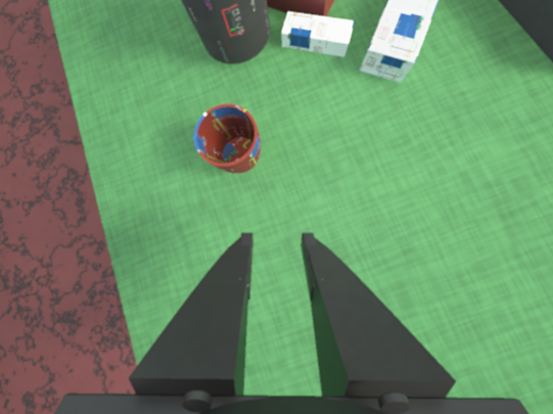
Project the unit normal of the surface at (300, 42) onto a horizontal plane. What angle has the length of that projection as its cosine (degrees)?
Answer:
0
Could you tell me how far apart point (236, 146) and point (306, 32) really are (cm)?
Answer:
11.6
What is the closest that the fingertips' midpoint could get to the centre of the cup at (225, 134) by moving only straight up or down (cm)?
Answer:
8.0
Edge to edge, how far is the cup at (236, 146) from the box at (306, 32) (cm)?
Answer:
9.0
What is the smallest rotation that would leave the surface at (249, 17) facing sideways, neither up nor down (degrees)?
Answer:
0
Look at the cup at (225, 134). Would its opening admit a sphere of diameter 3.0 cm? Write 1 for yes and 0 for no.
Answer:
1
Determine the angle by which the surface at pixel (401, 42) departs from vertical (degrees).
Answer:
90
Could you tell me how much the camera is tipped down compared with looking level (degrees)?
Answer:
84
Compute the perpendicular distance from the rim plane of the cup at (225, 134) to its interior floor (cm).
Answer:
5.1
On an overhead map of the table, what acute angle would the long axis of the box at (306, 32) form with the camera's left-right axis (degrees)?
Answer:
15
